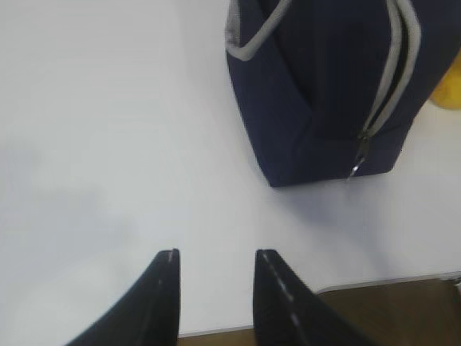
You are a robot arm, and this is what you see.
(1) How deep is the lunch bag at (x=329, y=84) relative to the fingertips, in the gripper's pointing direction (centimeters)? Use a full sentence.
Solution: The remaining forward travel before the fingers are even with the lunch bag at (x=329, y=84) is 20.3 centimeters.
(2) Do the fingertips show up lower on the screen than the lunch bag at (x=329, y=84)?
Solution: Yes.
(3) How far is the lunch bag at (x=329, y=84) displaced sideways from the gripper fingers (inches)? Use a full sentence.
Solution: Lining my fingers up with the lunch bag at (x=329, y=84) takes a sideways move of 3.4 inches to the right.
